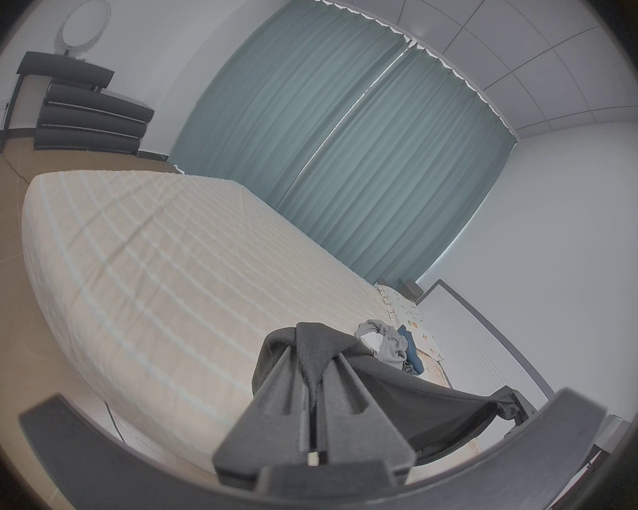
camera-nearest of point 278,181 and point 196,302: Point 196,302
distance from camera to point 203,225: 60.1cm
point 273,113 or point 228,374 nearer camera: Point 228,374
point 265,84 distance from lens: 141.0cm
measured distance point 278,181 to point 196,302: 160.1cm
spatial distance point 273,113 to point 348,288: 179.8cm
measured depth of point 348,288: 114.2cm
